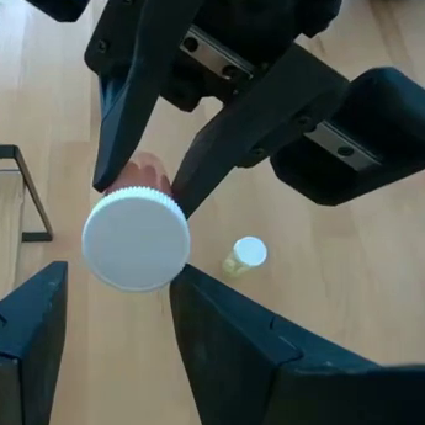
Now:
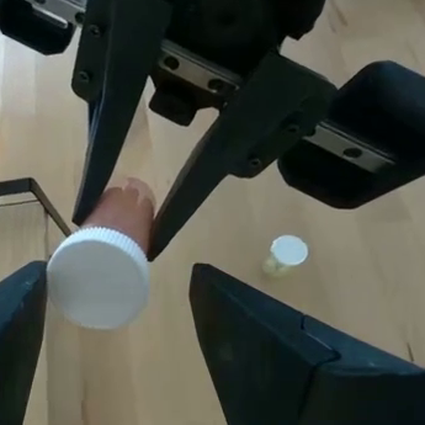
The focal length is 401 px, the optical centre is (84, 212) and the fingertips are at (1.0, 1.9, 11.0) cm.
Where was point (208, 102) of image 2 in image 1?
[214, 90]
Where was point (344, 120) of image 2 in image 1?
[342, 120]
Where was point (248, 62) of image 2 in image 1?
[263, 53]
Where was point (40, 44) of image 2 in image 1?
[53, 10]
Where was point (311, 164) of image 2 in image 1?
[301, 160]
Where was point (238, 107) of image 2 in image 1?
[255, 94]
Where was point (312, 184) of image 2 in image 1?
[300, 179]
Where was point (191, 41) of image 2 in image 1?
[210, 26]
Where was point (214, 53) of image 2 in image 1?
[232, 41]
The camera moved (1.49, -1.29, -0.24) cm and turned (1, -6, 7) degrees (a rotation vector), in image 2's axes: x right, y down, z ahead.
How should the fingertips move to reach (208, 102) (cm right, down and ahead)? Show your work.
In image 1: (214, 90)
Lens distortion: small
Corrected for the turn = (214, 90) rotated by (-1, 6, -7) degrees = (245, 75)
Disparity in x = 245 - 208 = 37 px
Pixels from centre = 245 - 84 = 161 px
Depth = (focal length * move right - pixels from centre * move ahead) / disparity = (401 * 1.49 - 161 * (-0.24)) / 37 = (597.49 - (-38.64)) / 37 = 636.13 / 37 = 17.2 cm
Right of the camera = (x - centre x) * depth / focal length = (208 - 84) * 17.2 / 401 = 5.3 cm
Down from the camera = (y - centre y) * depth / focal length = (102 - 212) * 17.2 / 401 = -4.7 cm
From the fingertips = (right, down, depth) - fingertips = (5.3, -4.7, 17.2) - (1.0, 1.9, 11.0) = (4.3, -6.6, 6.2) cm
Is that point where the fingertips would close? no
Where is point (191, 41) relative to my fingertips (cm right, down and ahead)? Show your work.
In image 1: (210, 26)
Lens distortion: small
Corrected for the turn = (210, 26) rotated by (-1, 6, -7) degrees = (232, 11)
Disparity in x = 232 - 191 = 41 px
Pixels from centre = 232 - 84 = 148 px
Depth = (focal length * move right - pixels from centre * move ahead) / disparity = (401 * 1.49 - 148 * (-0.24)) / 41 = (597.49 - (-35.52)) / 41 = 633.01 / 41 = 15.4 cm
Right of the camera = (x - centre x) * depth / focal length = (191 - 84) * 15.4 / 401 = 4.1 cm
Down from the camera = (y - centre y) * depth / focal length = (41 - 212) * 15.4 / 401 = -6.6 cm
From the fingertips = (right, down, depth) - fingertips = (4.1, -6.6, 15.4) - (1.0, 1.9, 11.0) = (3.1, -8.5, 4.4) cm
Is that point where the fingertips would close? no
